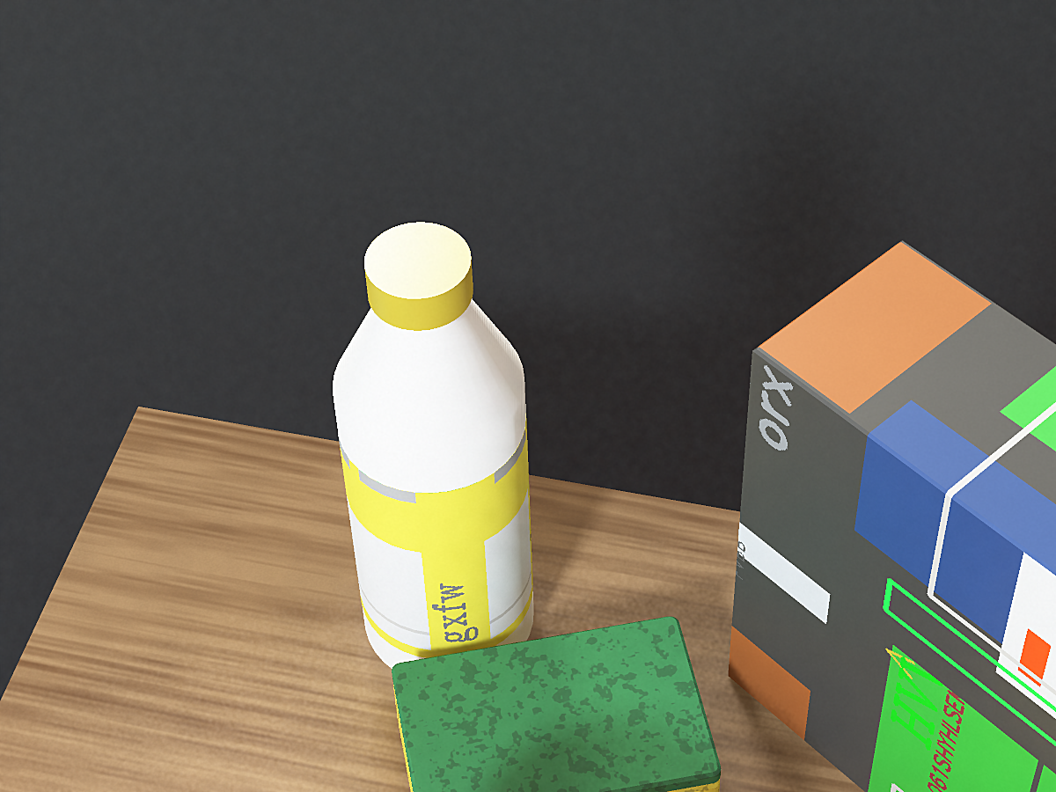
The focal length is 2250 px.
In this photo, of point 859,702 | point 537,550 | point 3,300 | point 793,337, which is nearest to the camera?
point 793,337

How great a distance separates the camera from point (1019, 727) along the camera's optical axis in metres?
0.617

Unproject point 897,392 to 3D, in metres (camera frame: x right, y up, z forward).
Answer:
(0.099, 0.001, 0.605)

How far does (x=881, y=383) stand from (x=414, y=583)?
0.170 m

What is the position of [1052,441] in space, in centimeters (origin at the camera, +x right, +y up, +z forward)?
(13.8, -1.2, 59.3)

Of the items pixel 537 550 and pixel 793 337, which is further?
pixel 537 550

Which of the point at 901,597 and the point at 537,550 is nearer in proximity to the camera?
the point at 901,597

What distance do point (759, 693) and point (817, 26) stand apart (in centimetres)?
38.4

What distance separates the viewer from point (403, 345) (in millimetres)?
636

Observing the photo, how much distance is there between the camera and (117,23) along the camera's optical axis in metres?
0.915

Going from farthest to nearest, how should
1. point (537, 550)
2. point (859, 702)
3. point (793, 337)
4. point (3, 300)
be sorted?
1. point (3, 300)
2. point (537, 550)
3. point (859, 702)
4. point (793, 337)

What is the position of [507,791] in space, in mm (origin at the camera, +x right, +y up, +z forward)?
(-6, -119, 677)

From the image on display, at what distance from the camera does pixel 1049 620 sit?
0.578 metres

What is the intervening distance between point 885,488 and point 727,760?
0.150m

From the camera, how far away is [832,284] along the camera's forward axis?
1136mm

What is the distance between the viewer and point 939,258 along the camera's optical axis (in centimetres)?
114.0

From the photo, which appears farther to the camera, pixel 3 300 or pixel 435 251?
pixel 3 300

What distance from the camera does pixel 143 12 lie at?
91.4cm

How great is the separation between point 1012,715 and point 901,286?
123 mm

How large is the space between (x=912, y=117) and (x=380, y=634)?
45.1cm

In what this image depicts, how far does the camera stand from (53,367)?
3.456ft

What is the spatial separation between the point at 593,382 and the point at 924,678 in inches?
20.56

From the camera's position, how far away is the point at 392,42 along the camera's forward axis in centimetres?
95.5
